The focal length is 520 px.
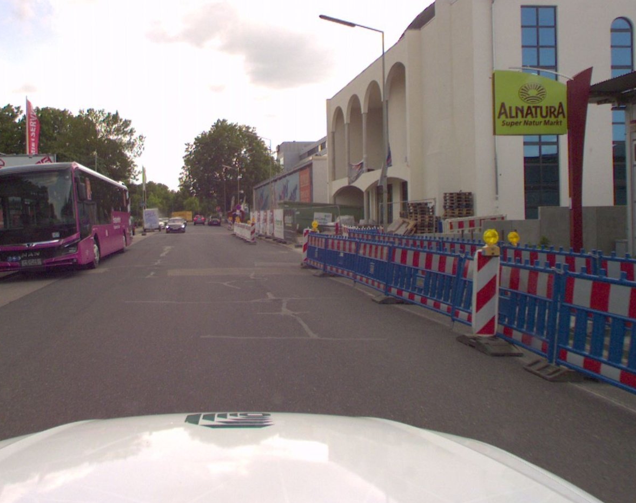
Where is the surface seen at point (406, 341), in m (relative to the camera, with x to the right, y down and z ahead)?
(0.98, 1.05, 6.70)

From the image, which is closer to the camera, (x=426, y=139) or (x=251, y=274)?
(x=251, y=274)

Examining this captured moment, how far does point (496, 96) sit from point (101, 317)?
11816 millimetres

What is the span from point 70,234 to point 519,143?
2063 centimetres

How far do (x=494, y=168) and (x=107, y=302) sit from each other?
20.9 metres

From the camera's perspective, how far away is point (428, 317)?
28.1 feet

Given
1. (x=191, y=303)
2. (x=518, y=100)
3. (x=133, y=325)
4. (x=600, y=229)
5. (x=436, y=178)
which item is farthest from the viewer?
(x=436, y=178)

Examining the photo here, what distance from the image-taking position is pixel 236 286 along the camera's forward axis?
1108cm

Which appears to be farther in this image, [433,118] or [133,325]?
[433,118]

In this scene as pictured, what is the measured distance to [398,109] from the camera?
3690cm

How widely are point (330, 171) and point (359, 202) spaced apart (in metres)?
3.78

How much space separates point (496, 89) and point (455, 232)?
17.0 ft

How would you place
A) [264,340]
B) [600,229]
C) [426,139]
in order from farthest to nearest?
[426,139] > [600,229] > [264,340]

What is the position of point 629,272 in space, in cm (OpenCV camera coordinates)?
(376, 22, 745)

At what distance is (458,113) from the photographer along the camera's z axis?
26847 mm

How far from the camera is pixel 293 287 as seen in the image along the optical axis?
436 inches

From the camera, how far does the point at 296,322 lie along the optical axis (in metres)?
7.55

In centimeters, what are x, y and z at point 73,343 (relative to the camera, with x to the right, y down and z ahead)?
(-297, 110, 598)

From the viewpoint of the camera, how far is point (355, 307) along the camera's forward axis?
8.94m

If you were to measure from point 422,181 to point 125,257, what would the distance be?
725 inches

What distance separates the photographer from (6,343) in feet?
19.5

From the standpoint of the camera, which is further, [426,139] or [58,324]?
[426,139]

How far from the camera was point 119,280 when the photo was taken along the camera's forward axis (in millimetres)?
11813
